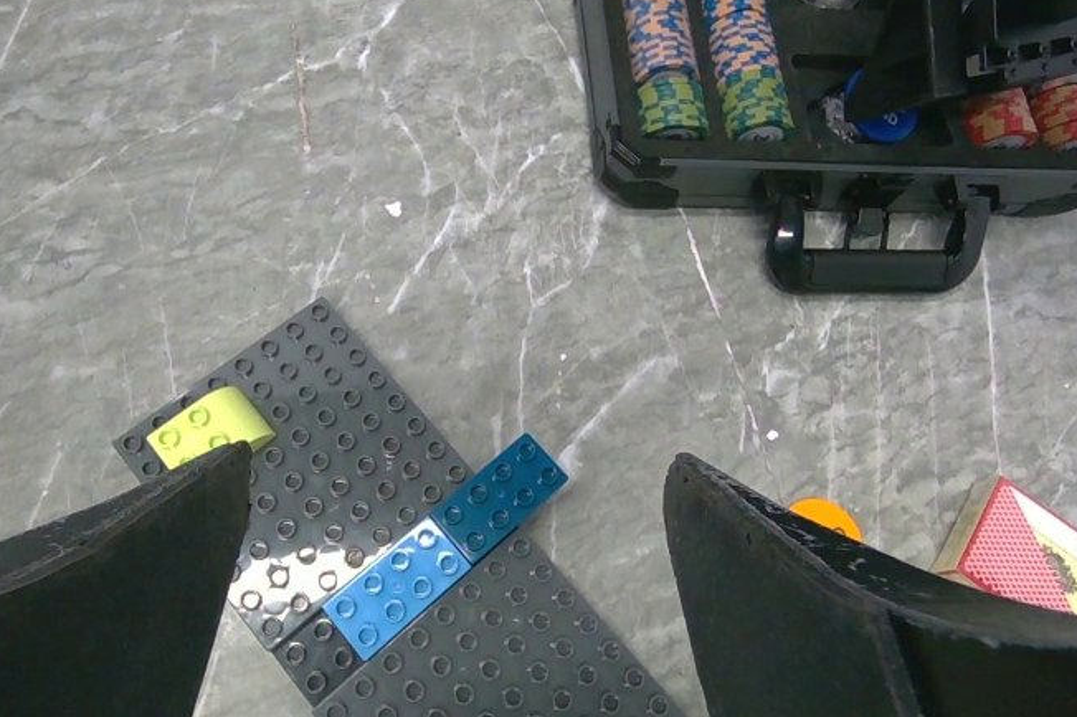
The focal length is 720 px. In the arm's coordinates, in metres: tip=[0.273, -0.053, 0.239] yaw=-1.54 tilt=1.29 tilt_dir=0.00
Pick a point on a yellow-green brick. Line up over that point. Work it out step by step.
Yellow-green brick: at (210, 427)
Where the gripper would land: (423, 580)
Error right in the image: about -0.103 m
Error up in the image: about 0.065 m
Image right, in the arm's axes = (cos(yaw), sin(yaw)) = (cos(-1.54), sin(-1.54)) = (0.031, -1.000)
Image up, in the arm's axes = (-sin(yaw), cos(yaw)) = (1.000, 0.031)
Move = error right * image right + error up * image up = -0.103 * (0.031, -1.000) + 0.065 * (1.000, 0.031) = (0.062, 0.105) m
Target = tip + move = (0.273, -0.053) + (0.062, 0.105) = (0.335, 0.052) m
Distance to move = sqrt(0.062^2 + 0.105^2) = 0.122 m
Lined up to begin with (within 0.02 m)? 0.122 >= 0.02, so no
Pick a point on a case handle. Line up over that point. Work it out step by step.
Case handle: at (868, 251)
Where the gripper would land: (423, 580)
Error right in the image: about 0.257 m
Error up in the image: about 0.196 m
Image right, in the arm's axes = (cos(yaw), sin(yaw)) = (cos(-1.54), sin(-1.54)) = (0.031, -1.000)
Image up, in the arm's axes = (-sin(yaw), cos(yaw)) = (1.000, 0.031)
Move = error right * image right + error up * image up = 0.257 * (0.031, -1.000) + 0.196 * (1.000, 0.031) = (0.204, -0.251) m
Target = tip + move = (0.273, -0.053) + (0.204, -0.251) = (0.477, -0.304) m
Distance to move = sqrt(0.204^2 + (-0.251)^2) = 0.323 m
Lined up to begin with (within 0.02 m)? 0.323 >= 0.02, so no
